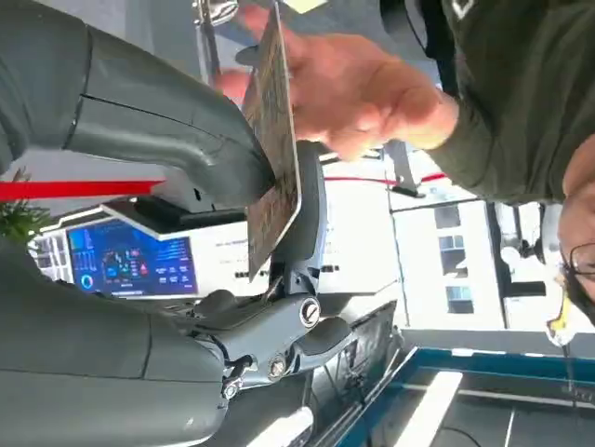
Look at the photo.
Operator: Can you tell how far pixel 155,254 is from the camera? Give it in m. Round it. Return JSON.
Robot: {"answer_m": 6.7}
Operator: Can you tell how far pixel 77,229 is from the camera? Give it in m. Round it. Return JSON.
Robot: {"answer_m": 7.0}
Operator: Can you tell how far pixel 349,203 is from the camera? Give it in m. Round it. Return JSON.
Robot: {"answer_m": 5.7}
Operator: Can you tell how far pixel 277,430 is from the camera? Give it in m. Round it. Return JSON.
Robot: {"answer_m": 2.7}
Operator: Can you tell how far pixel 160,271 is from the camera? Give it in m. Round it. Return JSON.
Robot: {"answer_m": 6.7}
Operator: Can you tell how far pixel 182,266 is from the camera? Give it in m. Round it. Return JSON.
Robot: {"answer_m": 6.6}
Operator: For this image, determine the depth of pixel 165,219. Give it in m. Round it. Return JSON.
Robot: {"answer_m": 1.2}
